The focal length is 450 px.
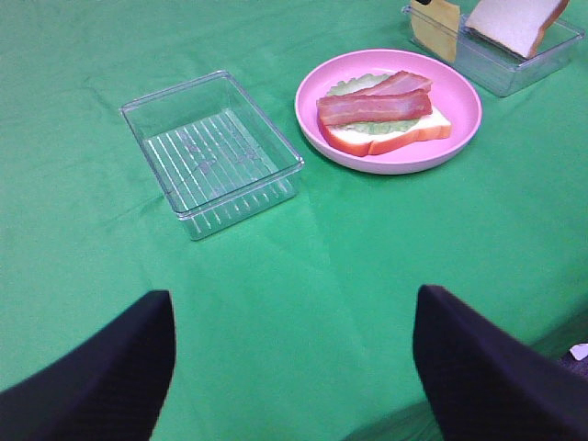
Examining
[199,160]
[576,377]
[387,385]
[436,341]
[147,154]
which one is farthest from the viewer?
[199,160]

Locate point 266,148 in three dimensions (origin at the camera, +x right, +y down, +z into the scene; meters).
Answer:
(-0.029, -0.059, 0.513)

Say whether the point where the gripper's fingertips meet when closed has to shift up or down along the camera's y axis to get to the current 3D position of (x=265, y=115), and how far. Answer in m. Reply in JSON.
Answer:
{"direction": "up", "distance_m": 0.123}

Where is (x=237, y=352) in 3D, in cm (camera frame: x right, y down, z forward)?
(-4.4, 12.3, 36.8)

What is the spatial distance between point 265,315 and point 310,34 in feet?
1.52

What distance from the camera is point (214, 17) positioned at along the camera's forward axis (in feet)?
2.40

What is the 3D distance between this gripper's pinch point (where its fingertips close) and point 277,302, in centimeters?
28.1

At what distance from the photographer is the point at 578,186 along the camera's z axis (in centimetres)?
47.0

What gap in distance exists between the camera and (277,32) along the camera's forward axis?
27.32 inches

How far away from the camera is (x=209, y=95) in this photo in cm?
55.3

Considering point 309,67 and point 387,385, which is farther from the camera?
point 309,67

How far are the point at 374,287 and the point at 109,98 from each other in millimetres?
426

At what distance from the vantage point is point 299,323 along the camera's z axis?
38.2 centimetres

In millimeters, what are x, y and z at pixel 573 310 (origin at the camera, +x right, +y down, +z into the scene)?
(245, 96, 398)

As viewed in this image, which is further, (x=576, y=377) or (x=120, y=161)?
(x=120, y=161)

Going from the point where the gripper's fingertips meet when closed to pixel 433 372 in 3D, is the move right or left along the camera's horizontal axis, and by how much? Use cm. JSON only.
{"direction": "right", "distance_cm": 3.3}

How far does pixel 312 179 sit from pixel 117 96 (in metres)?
0.30

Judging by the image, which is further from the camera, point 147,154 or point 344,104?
point 344,104

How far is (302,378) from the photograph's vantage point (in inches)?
13.91

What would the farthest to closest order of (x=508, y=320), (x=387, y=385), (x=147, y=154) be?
(x=147, y=154)
(x=508, y=320)
(x=387, y=385)

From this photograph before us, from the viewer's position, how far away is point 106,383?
8.0 centimetres

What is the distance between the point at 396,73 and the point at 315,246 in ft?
0.93

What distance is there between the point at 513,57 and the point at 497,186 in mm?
249

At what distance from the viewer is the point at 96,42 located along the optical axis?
0.69 m

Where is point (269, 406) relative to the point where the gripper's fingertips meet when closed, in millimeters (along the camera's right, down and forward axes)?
(-17, 122, 220)

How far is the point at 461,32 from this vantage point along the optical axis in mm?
669

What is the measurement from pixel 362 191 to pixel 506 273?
6.10 inches
